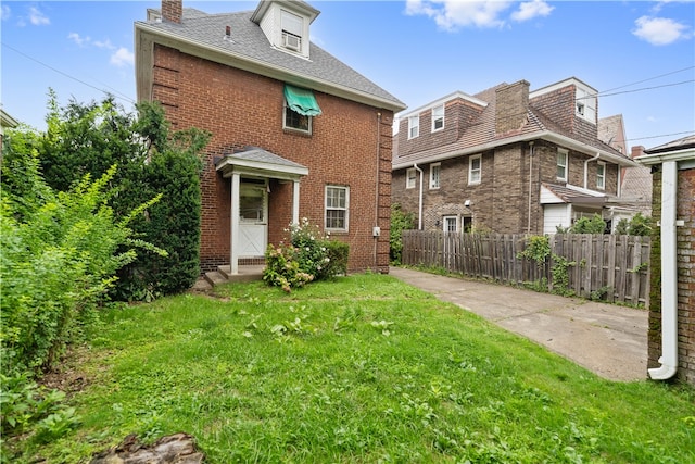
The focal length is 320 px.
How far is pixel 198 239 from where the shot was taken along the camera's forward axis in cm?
640

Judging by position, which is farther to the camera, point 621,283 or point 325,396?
point 621,283

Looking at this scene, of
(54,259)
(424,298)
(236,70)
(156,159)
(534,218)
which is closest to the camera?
(54,259)

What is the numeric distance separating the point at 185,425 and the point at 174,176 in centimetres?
496

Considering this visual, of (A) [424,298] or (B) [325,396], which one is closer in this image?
(B) [325,396]

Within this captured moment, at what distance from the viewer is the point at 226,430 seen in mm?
2174

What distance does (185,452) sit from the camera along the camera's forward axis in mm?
1938

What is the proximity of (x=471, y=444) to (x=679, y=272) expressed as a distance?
327 centimetres

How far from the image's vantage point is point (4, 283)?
211 cm

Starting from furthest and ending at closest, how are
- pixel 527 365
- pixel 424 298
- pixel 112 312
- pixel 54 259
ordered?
pixel 424 298 → pixel 112 312 → pixel 527 365 → pixel 54 259

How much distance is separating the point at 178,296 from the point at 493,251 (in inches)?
372

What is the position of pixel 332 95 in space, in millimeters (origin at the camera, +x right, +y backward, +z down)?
(-460, -9945, -4294)

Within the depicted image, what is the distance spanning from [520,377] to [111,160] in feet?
22.6

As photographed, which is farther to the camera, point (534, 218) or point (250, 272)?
point (534, 218)

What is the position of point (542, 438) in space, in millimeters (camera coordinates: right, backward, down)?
(1456, -2367, 1541)

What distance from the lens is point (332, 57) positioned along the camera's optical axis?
1167cm

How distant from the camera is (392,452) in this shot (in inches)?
82.4

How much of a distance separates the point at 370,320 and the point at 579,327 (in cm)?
396

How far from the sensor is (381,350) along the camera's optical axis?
3729 millimetres

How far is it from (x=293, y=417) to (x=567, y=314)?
6.72m

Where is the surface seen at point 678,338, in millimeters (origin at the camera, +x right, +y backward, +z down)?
(3666, -3514, 1180)

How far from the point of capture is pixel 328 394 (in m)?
2.72

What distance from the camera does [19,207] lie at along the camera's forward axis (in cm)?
361
